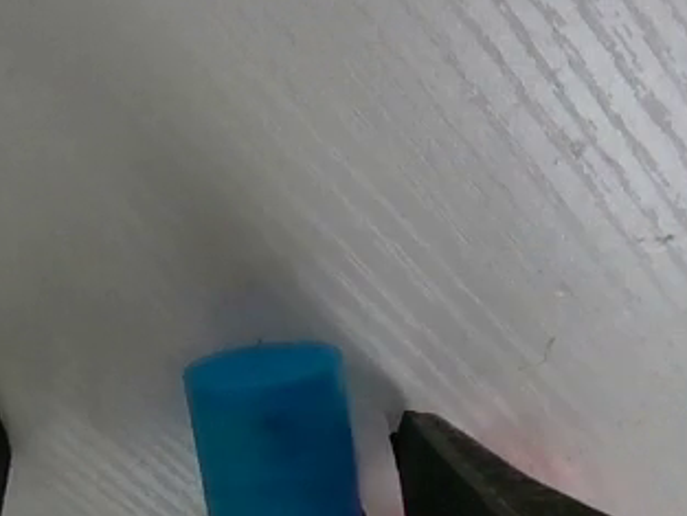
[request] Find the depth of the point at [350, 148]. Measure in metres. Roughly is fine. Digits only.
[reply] 0.14
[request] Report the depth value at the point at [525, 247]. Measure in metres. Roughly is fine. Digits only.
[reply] 0.15
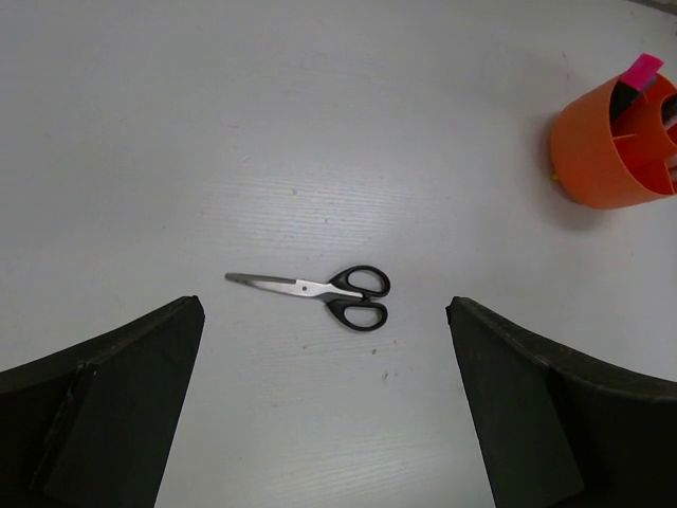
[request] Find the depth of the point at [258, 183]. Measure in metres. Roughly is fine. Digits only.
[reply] 0.39
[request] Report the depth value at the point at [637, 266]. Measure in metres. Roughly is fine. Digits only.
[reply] 0.55
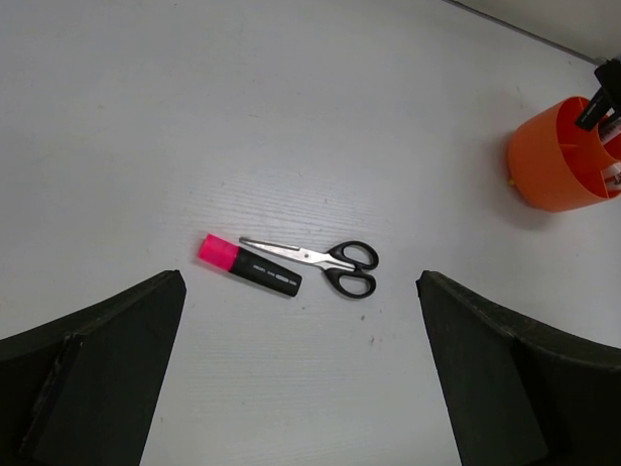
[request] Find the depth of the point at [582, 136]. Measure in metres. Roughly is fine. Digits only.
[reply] 0.51
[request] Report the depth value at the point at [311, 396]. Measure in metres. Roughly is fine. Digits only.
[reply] 0.39
